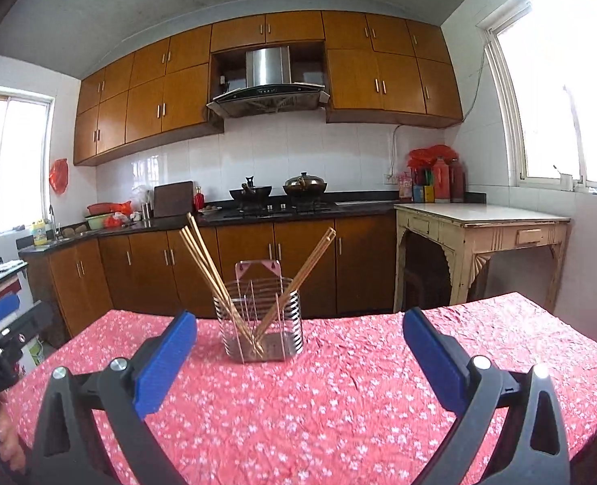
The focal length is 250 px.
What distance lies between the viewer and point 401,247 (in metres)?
1.419

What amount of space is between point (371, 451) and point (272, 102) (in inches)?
76.01

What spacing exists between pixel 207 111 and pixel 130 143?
74.5cm

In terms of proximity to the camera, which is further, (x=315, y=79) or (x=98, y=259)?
(x=315, y=79)

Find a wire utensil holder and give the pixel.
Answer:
[261, 322]

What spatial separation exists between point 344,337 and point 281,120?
6.186 ft

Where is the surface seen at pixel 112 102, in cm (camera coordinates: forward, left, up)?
(149.0, 167.9, 126.0)

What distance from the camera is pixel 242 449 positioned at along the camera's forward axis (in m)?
0.219

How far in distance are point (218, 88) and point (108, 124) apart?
1.064 meters

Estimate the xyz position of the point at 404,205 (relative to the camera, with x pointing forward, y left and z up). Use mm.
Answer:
(1339, -614, 213)

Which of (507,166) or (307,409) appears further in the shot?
(507,166)

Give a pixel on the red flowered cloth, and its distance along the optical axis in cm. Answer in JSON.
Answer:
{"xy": [342, 403], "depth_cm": 29.4}

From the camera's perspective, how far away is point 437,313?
0.506 meters

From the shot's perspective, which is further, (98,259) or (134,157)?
(134,157)

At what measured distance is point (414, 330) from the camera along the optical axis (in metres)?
0.096

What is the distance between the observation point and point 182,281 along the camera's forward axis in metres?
1.595

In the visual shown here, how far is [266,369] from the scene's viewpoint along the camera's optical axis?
1.253ft

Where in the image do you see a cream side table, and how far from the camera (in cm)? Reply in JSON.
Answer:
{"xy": [484, 221], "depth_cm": 67.9}

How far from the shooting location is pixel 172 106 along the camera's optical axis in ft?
4.996

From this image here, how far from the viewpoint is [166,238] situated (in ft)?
5.015
